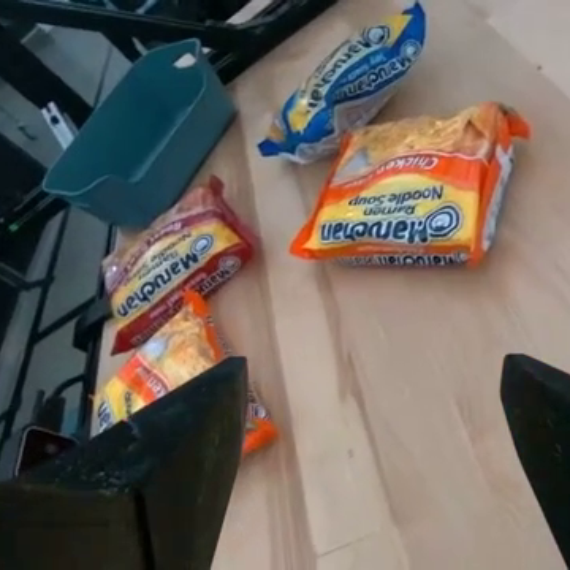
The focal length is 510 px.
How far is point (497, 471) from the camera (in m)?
0.23
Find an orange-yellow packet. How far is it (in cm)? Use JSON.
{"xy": [407, 208], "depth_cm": 29.4}
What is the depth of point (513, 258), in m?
0.28
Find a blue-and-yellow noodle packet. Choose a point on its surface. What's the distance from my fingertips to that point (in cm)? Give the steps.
Where the fingertips would meet: at (373, 376), depth ≈ 10.9 cm
Blue-and-yellow noodle packet: at (347, 89), depth ≈ 35.9 cm
Ahead = object depth - fingertip depth = 35.9 - 10.9 = 25.0 cm
Right of the fingertips ≈ 0.6 cm
Down from the fingertips ≈ -15.9 cm
Distance = sqrt(ahead^2 + right^2 + down^2) = sqrt(25.0^2 + 0.6^2 + (-15.9)^2) = 29.6 cm
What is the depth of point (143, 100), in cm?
60.1
